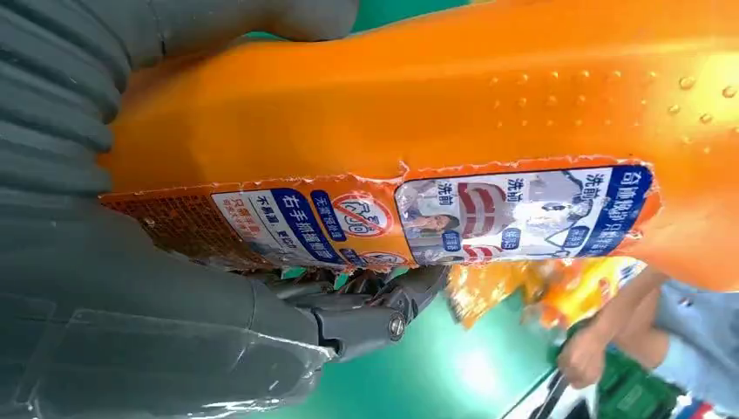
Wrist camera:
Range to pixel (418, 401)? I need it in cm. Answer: 50.0
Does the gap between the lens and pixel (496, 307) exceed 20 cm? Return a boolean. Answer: True
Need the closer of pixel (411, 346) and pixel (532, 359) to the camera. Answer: pixel (411, 346)
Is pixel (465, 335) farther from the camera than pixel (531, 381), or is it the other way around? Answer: pixel (531, 381)
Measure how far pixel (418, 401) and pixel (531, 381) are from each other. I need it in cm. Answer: 29.7
